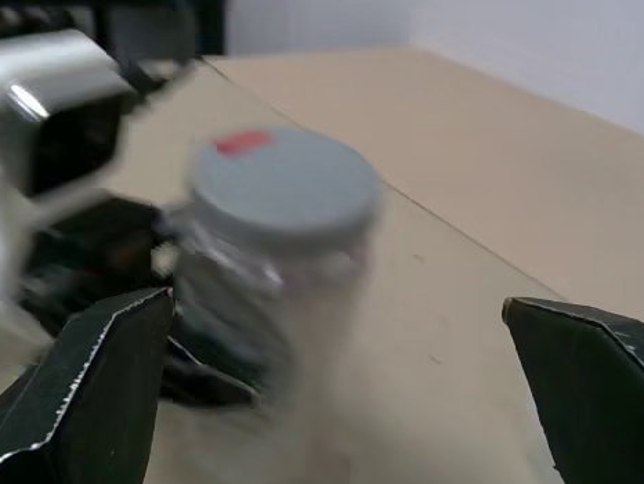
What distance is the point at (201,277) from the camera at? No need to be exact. 6 inches
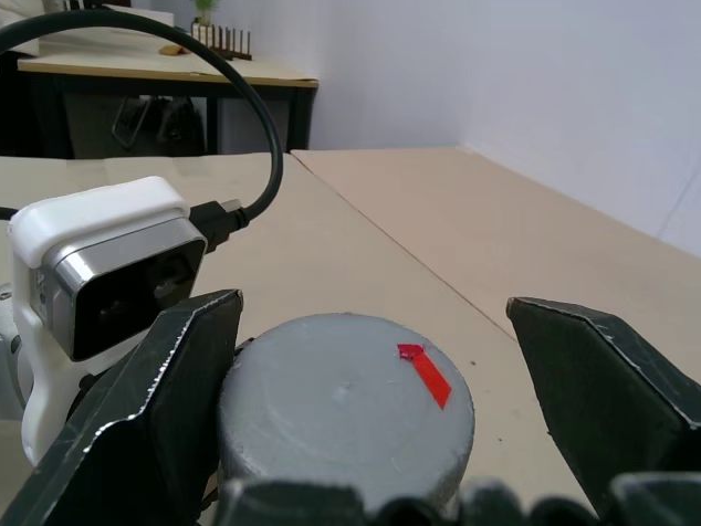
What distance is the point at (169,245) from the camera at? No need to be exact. 5 inches
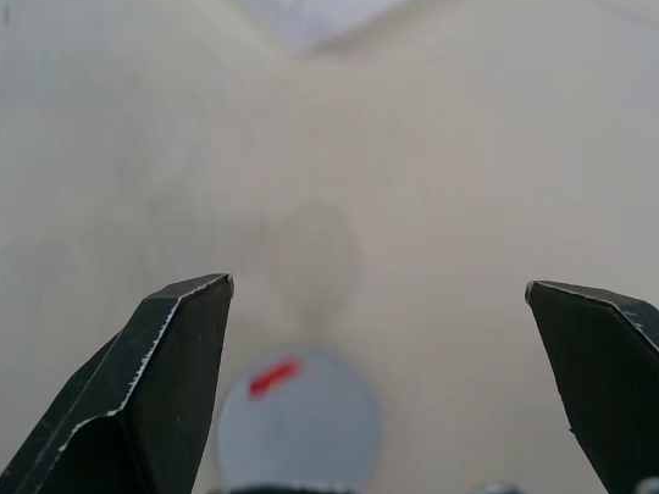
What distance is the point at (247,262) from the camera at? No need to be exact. 7 inches
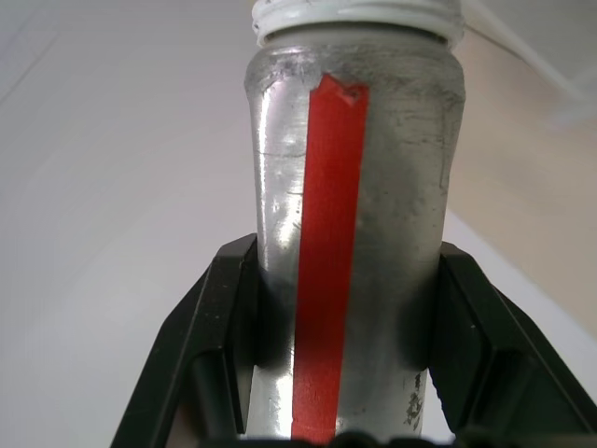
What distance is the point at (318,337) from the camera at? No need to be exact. 3 inches
